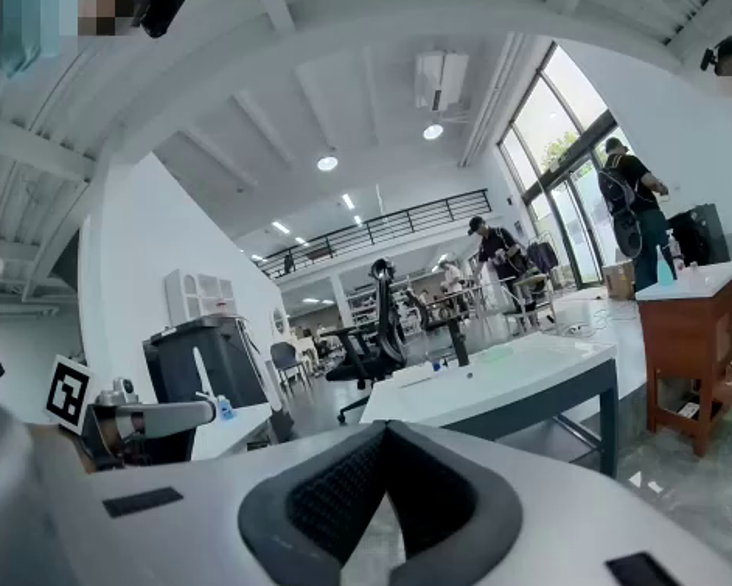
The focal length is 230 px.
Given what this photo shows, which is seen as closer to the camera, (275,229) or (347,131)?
(347,131)

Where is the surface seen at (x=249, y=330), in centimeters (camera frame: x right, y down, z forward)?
(-92.2, 28.6, 175.2)

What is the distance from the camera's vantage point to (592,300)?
9.031ft

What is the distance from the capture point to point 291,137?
5565 millimetres

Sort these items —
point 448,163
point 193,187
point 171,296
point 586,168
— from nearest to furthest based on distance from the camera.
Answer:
point 171,296, point 586,168, point 193,187, point 448,163

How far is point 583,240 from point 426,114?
498.8 cm

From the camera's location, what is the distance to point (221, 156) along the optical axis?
519.1 centimetres

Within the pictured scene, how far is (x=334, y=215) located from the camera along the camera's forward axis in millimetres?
7185

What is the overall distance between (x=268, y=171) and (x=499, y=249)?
666.6 cm

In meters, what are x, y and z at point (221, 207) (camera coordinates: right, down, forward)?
(-4.525, -2.681, 6.610)

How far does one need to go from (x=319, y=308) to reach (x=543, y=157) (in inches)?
279.12

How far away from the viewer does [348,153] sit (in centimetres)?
651.5

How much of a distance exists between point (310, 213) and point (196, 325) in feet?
20.937

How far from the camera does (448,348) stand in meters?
3.243

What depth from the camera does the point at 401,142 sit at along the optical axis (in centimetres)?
633.5

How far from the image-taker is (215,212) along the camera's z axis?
6571 mm

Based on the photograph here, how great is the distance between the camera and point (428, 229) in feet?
21.217

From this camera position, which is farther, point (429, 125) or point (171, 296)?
point (429, 125)

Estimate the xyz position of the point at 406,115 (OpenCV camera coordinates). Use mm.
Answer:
(987, -4743, 5393)

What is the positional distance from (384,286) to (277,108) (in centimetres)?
579.1

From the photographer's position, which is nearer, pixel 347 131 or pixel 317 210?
pixel 347 131

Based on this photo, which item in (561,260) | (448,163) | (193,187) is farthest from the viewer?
(448,163)

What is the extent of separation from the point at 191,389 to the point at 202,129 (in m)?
6.203
